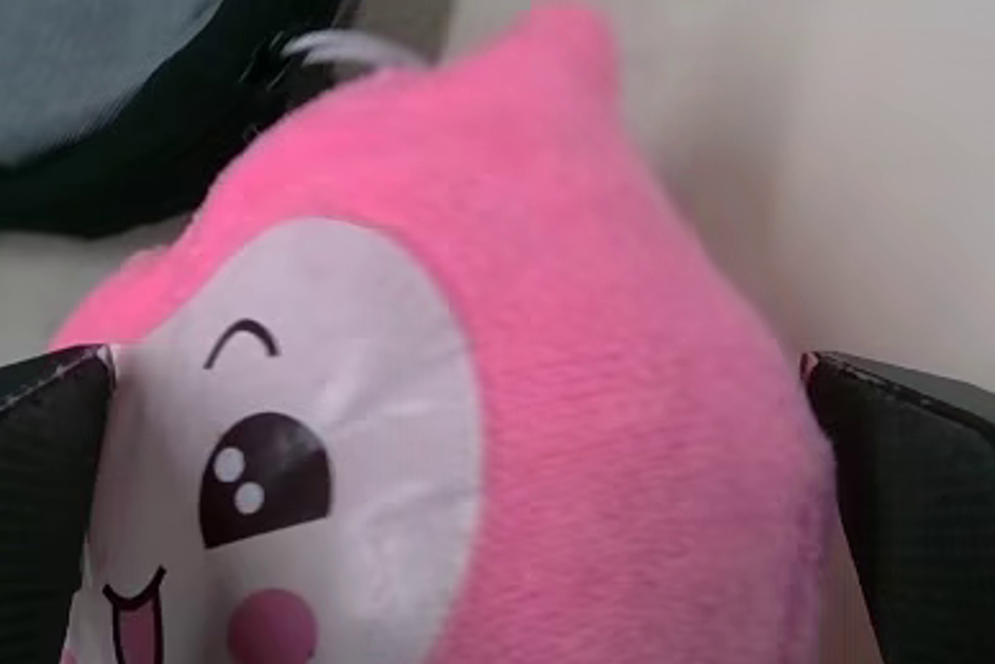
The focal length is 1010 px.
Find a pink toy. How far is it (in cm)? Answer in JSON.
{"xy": [429, 526], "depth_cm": 8.1}
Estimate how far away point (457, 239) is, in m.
0.089
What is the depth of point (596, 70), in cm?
10.2
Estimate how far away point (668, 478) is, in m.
0.078
